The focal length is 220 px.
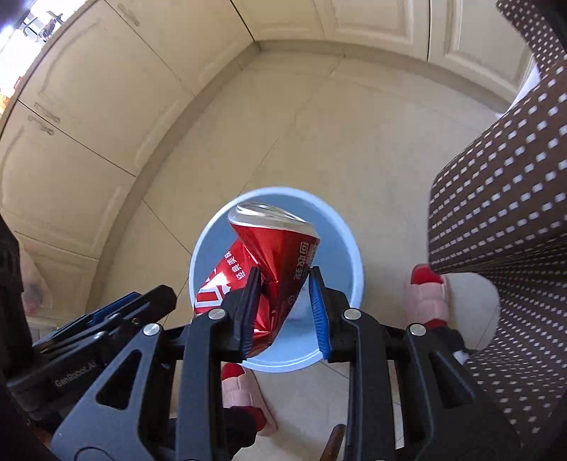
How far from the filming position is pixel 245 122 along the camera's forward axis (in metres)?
0.742

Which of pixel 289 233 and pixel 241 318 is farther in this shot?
pixel 289 233

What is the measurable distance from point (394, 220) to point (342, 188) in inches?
6.13

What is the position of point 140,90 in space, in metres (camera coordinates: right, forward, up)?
(-0.545, 0.580, 0.477)

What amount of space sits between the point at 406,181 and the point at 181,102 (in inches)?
34.92

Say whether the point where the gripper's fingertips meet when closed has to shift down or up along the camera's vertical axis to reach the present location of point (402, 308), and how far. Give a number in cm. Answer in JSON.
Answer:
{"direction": "down", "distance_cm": 16.6}

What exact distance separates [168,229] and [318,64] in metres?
0.878

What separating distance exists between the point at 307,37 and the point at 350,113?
45.0 centimetres

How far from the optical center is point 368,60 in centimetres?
65.1

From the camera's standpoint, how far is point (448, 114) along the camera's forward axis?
0.492 meters

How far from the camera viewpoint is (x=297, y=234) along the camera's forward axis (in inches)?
4.76

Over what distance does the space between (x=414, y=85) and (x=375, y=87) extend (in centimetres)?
15.2

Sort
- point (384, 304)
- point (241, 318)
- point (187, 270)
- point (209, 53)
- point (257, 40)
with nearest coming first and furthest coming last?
point (241, 318) → point (384, 304) → point (187, 270) → point (209, 53) → point (257, 40)

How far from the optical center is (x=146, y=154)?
749 mm

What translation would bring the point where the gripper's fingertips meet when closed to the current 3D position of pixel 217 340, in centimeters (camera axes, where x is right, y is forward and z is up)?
(-2.6, -6.0, -0.9)

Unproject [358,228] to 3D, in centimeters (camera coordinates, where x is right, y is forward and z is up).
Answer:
(17.4, 50.0, -2.5)

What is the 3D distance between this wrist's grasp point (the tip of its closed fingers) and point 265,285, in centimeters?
2.0

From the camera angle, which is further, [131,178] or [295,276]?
[131,178]

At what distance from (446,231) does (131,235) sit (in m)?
1.043

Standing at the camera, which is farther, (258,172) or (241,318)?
(258,172)

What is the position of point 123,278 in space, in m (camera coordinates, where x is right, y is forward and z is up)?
(-0.713, 0.738, -0.267)

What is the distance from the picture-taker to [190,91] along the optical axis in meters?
0.762

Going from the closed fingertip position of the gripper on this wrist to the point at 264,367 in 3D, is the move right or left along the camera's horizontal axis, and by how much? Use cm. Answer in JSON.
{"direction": "left", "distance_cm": 2.7}

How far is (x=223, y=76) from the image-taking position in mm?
845

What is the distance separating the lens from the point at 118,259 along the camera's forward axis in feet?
2.573

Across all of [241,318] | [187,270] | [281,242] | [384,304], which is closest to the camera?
[241,318]

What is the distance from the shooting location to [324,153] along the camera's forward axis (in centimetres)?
59.1
